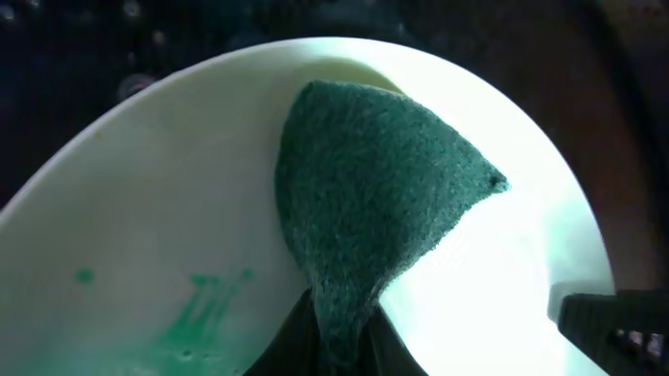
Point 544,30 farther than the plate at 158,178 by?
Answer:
5.3 cm
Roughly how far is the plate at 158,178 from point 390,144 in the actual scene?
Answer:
6.2 cm
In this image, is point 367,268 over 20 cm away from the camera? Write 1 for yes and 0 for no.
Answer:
0
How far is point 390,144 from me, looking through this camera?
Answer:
8.7 cm
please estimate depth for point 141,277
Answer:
9.3 cm
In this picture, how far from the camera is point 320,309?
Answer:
7.6 cm
